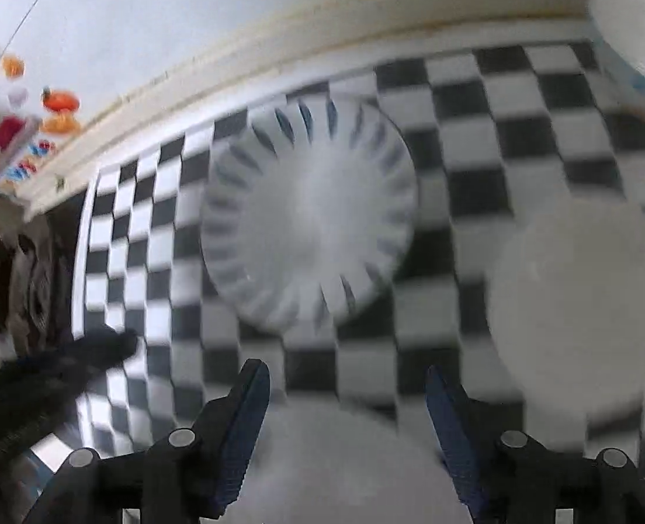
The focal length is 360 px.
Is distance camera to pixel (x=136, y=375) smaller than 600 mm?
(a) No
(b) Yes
b
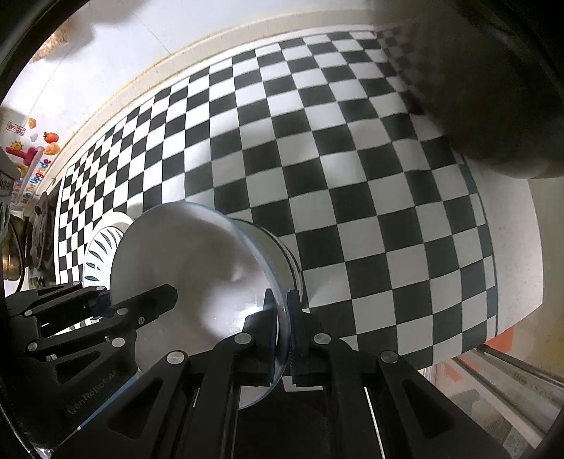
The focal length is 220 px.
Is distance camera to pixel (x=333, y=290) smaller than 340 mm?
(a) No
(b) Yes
b
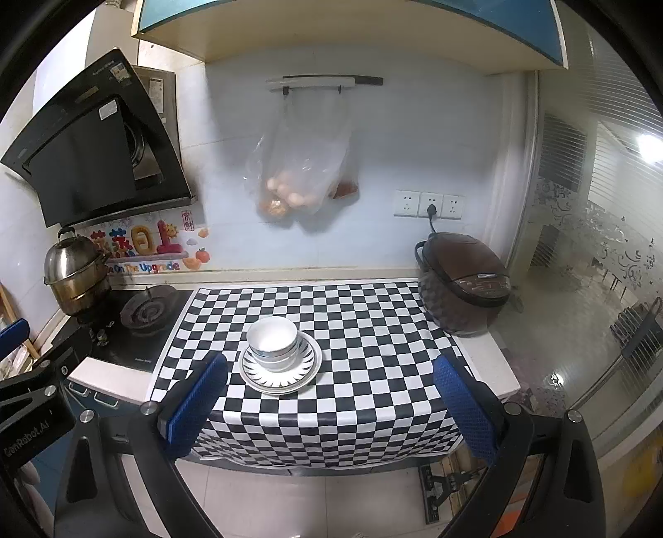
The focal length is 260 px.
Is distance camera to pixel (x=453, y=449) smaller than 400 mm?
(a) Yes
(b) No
b
